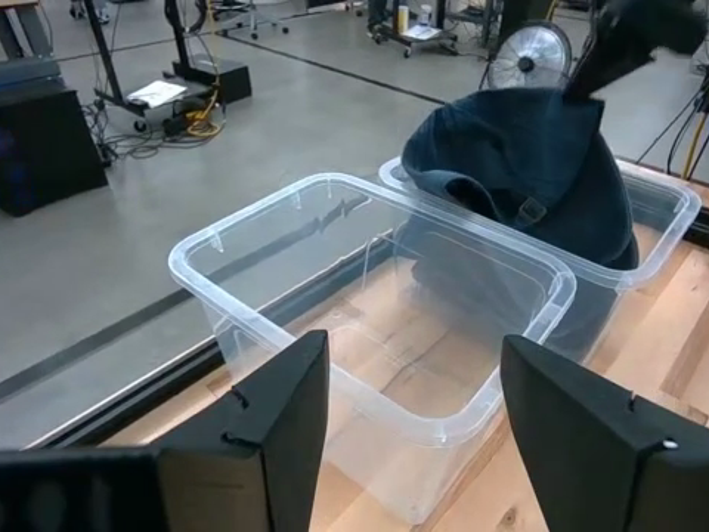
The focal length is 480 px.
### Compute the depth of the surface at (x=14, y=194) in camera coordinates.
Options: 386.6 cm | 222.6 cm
222.6 cm

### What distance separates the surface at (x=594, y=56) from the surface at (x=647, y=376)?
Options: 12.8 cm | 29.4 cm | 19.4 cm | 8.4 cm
29.4 cm

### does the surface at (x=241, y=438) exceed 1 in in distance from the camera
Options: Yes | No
Yes

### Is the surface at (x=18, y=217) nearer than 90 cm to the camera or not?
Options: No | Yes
No

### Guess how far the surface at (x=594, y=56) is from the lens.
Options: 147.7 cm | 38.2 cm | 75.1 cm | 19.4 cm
38.2 cm

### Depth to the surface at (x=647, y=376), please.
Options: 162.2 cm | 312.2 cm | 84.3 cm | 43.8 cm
43.8 cm

